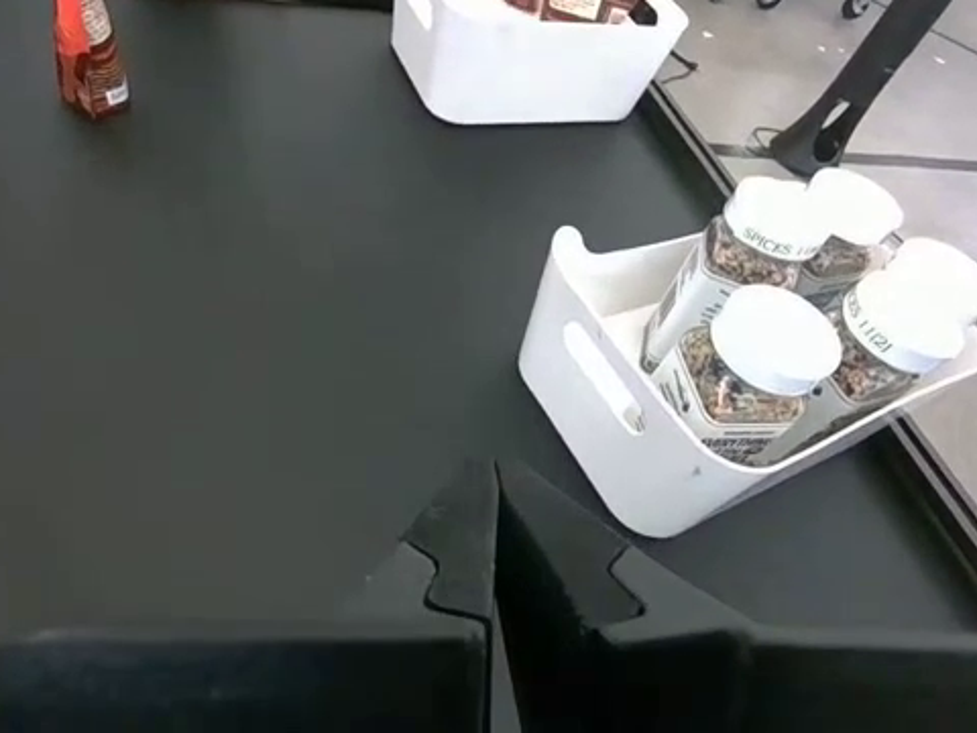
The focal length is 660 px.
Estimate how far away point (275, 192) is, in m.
0.398
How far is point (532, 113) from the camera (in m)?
0.497
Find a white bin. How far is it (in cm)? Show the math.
Position in the image: (501, 68)
Edges: (401, 62), (662, 62)
Size in the image = 662 − 401 = 261 px
Actual size ≈ 19.7 cm
Distance = focal length × actual size / size in the image = 660 × 19.7 / 261 = 49.8 cm
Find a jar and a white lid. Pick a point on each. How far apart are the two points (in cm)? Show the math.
Jar: at (741, 369), depth ≈ 24.2 cm
White lid: at (778, 345), depth ≈ 24.2 cm
Difference in the image plane ≈ 1.6 cm
Depth difference = 24.2 − 24.2 = 0.0 cm
Straight-line distance = √(difference in the image plane² + depth difference²) = √(1.6² + 0.0²) = 1.6 cm
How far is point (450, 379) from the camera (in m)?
0.341
